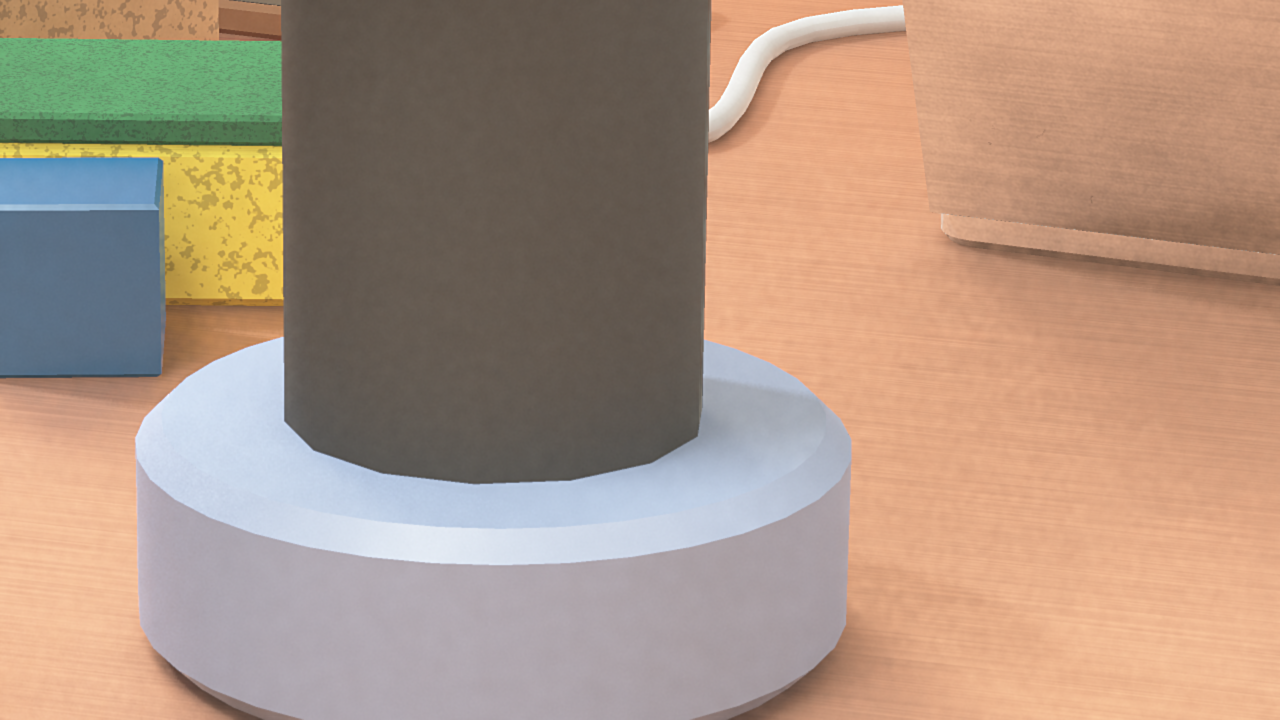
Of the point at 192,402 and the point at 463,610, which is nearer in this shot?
the point at 463,610

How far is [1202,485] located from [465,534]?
0.176 m

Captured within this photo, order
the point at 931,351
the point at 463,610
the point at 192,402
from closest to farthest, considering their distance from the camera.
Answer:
the point at 463,610 < the point at 192,402 < the point at 931,351

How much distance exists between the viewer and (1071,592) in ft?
2.385

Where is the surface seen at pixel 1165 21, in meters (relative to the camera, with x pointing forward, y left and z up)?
(0.853, -0.099, 0.064)

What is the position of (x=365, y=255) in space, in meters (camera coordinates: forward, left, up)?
(0.663, 0.040, 0.015)

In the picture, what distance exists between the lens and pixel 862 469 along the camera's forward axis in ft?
2.564

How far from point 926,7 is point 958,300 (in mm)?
57

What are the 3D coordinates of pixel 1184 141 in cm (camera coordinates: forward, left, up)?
(87.2, -10.4, 4.2)

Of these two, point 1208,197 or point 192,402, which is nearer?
point 192,402

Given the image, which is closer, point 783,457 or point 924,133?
point 783,457

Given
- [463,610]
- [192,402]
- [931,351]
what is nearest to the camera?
[463,610]

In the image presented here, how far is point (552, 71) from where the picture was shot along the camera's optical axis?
0.649 m

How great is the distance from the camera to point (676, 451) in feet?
2.239

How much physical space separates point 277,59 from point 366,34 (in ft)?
0.793

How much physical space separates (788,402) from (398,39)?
0.314ft

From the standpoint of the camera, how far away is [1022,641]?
706 millimetres

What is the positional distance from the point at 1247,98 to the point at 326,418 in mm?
251

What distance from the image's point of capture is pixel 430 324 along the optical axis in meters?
0.661

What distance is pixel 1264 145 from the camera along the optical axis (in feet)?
2.840

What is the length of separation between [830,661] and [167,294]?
8.30 inches

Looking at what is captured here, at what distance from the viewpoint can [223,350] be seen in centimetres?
83.8

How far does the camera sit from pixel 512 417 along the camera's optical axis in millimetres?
665
